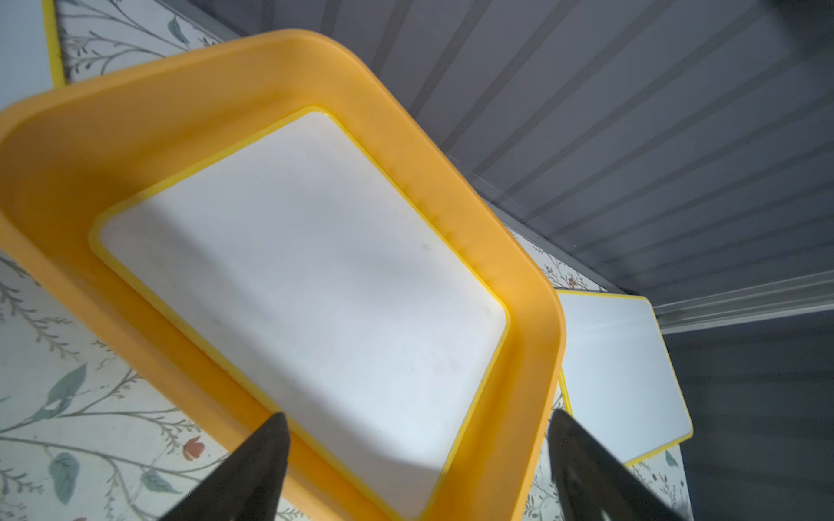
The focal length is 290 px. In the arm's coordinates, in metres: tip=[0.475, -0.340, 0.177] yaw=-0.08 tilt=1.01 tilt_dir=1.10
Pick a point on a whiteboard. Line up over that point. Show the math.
Whiteboard: pixel (285, 248)
Spot straight below the gripper: (308, 415)
Offset right in the picture ≈ -0.037 m
Offset up in the picture ≈ 0.112 m
Picture right, in the arm's axes = (cos(yaw), sin(yaw)) = (cos(-0.08), sin(-0.08)) = (0.997, -0.080)
Picture up, in the arm's axes = (-sin(yaw), cos(yaw)) = (0.080, 0.997)
Move = offset right × picture right + offset up × picture up = -0.037 × (0.997, -0.080) + 0.112 × (0.080, 0.997) = (-0.028, 0.115) m
Goal = tip + move = (0.475, -0.340) + (-0.028, 0.115) = (0.447, -0.225) m
Length of the move = √((-0.028)² + 0.115²) = 0.118 m
Already lined up (within 0.02 m)? 0.118 ≥ 0.02, so no
